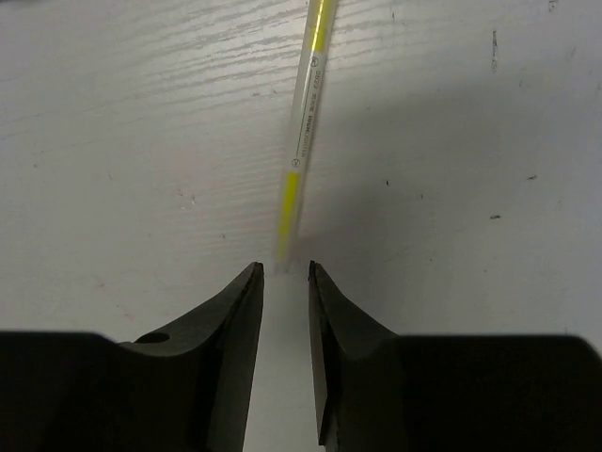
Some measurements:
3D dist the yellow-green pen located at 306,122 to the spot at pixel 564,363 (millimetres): 139
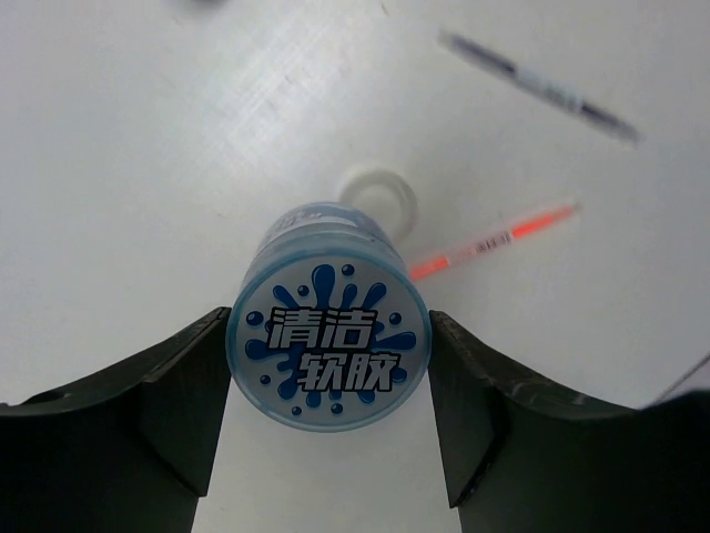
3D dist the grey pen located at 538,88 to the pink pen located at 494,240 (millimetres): 103
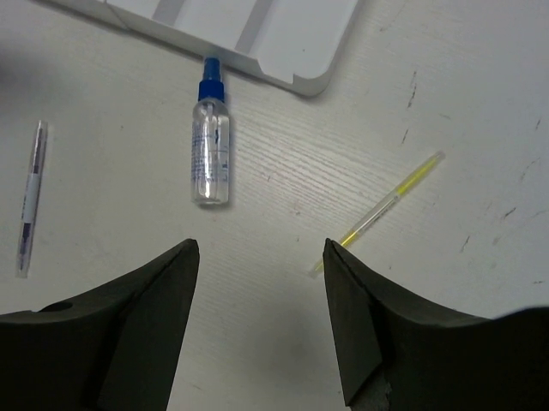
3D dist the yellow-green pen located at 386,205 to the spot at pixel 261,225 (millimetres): 110
